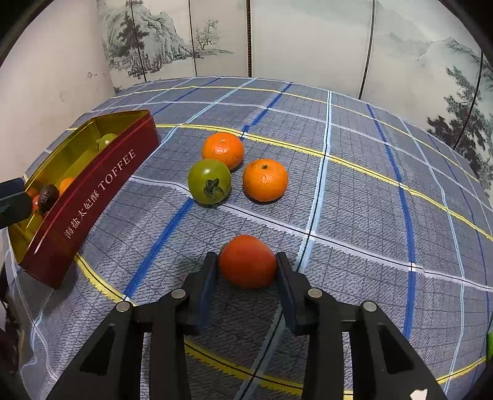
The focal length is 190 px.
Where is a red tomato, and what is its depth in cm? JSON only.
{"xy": [247, 262], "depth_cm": 10.0}
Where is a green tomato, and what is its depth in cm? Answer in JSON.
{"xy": [209, 181], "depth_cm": 13.8}
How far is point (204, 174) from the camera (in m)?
0.138
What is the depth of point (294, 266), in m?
0.125
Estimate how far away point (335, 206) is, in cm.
15.7
